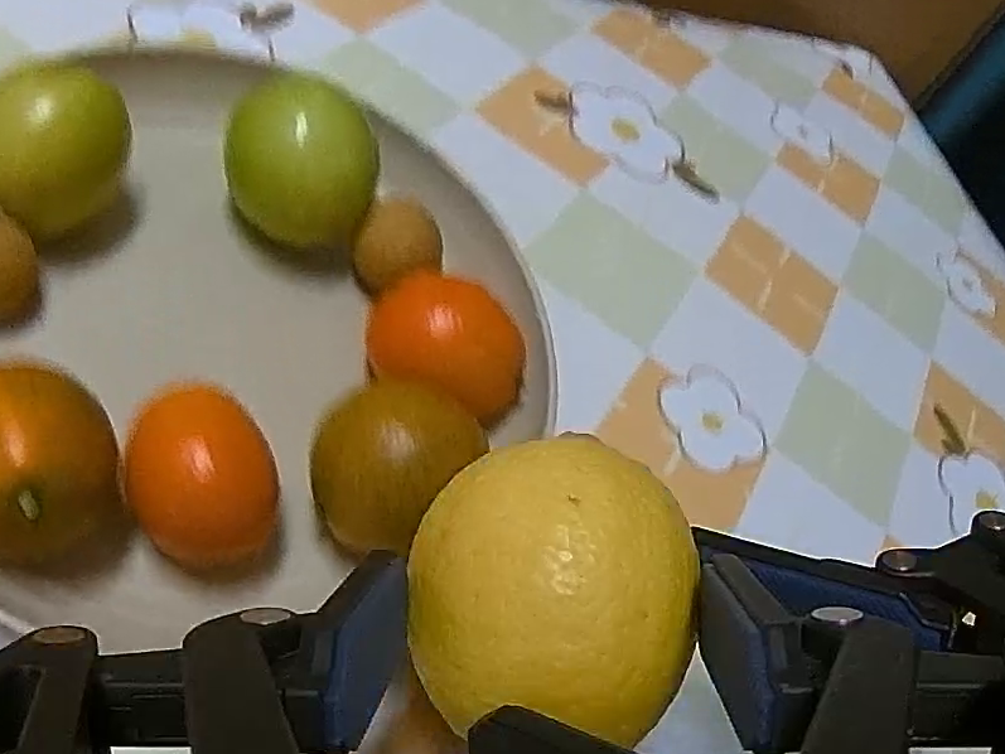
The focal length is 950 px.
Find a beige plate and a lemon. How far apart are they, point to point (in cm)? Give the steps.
Beige plate: pixel (173, 291), depth ~ 25.2 cm
Lemon: pixel (551, 565), depth ~ 14.7 cm
Gap in the image plane ~ 11.8 cm
Depth gap = 25.2 - 14.7 = 10.5 cm
Distance = sqrt(gap in the image plane**2 + depth gap**2) = sqrt(11.8**2 + 10.5**2) = 15.8 cm
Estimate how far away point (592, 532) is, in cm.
15.0
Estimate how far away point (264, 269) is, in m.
0.270
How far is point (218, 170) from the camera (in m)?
0.280
